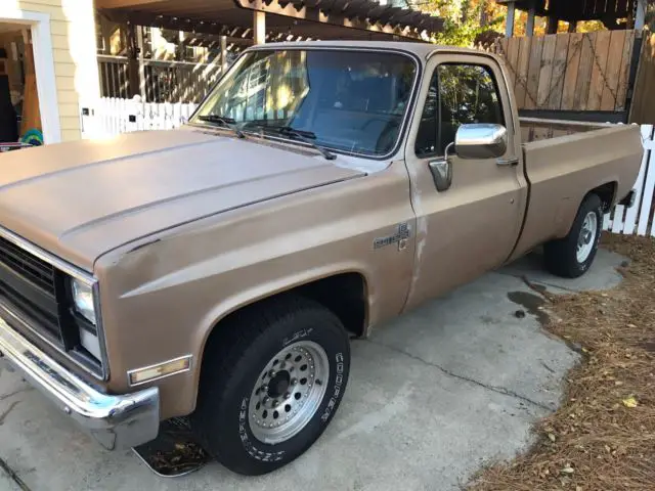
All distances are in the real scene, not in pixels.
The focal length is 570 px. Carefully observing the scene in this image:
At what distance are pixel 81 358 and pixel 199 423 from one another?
0.60m

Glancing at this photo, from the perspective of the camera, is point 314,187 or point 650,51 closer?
point 314,187

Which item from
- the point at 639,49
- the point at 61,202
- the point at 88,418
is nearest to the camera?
the point at 88,418

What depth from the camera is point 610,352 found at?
4.14m

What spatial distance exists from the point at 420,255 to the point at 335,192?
77 cm

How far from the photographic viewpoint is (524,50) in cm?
977

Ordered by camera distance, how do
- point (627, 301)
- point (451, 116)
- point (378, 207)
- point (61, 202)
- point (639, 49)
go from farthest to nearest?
1. point (639, 49)
2. point (627, 301)
3. point (451, 116)
4. point (378, 207)
5. point (61, 202)

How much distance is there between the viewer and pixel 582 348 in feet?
14.0

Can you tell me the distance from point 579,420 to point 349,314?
1.50 meters

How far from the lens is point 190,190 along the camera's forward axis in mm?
2615

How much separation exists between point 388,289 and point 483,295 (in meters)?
2.34

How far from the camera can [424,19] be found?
12.3m

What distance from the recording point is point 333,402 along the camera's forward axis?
309 cm

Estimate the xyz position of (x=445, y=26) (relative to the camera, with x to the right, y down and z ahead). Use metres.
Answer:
(2.69, -5.00, 12.97)

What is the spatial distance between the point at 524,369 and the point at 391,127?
1.95m

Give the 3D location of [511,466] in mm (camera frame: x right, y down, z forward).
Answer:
(952, 1149, 2953)

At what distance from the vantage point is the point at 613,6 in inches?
532

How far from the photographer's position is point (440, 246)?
11.3 feet

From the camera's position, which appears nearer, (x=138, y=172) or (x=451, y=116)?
(x=138, y=172)

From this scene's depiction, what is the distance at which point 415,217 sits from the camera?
10.5 feet

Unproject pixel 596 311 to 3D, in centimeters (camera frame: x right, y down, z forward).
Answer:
(230, 57, 488)

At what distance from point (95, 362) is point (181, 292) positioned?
18.6 inches

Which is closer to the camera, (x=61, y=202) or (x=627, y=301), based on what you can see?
(x=61, y=202)
